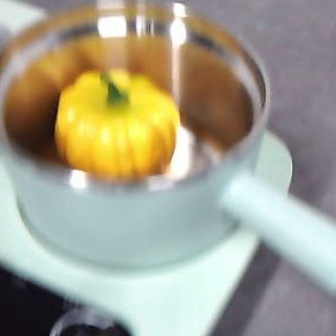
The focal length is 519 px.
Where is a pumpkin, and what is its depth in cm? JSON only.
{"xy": [117, 122], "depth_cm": 32.3}
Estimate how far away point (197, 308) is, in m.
0.307
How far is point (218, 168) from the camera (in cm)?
26.5
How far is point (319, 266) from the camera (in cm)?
26.4
